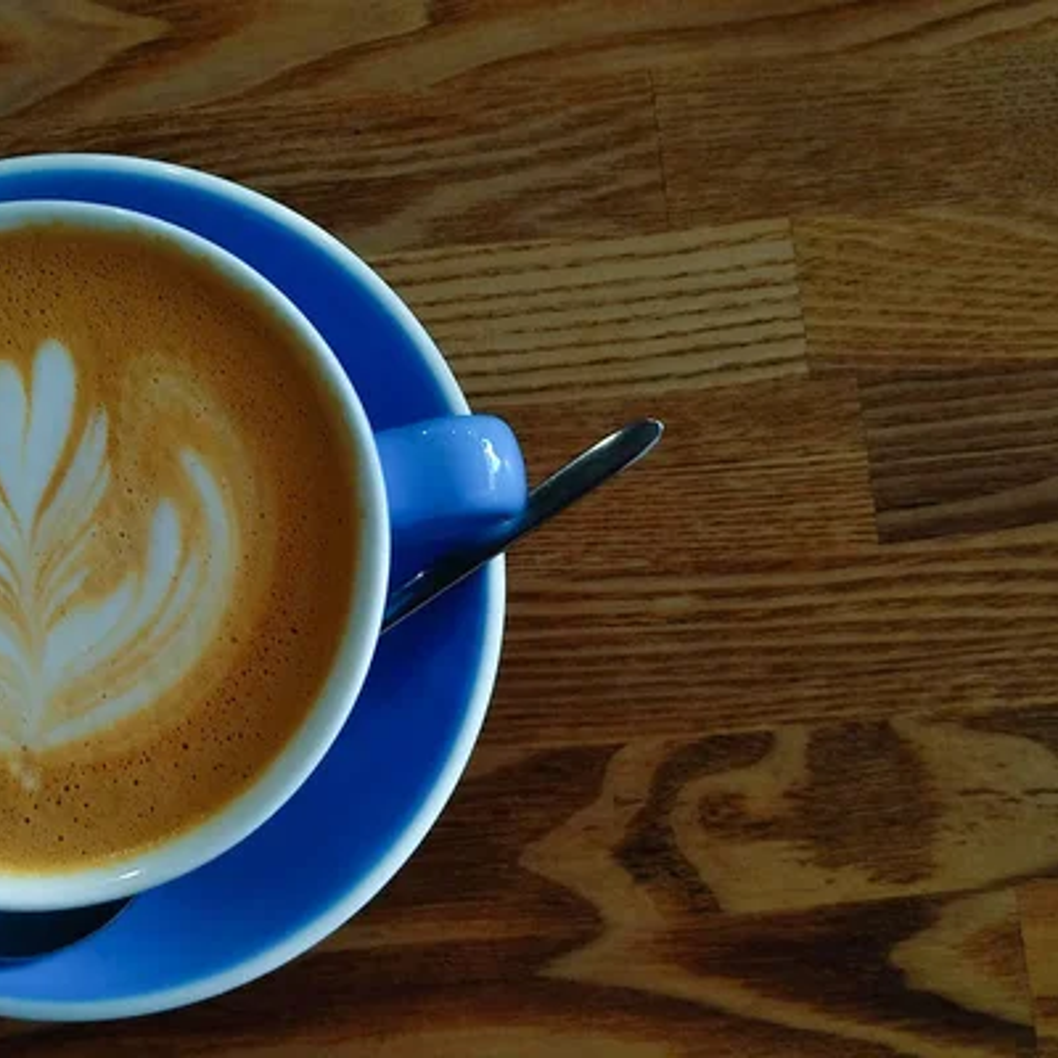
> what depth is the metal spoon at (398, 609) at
about 39.5 centimeters
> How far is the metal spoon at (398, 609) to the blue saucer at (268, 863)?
about 4.7 centimeters
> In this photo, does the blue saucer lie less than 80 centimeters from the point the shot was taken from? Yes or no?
yes
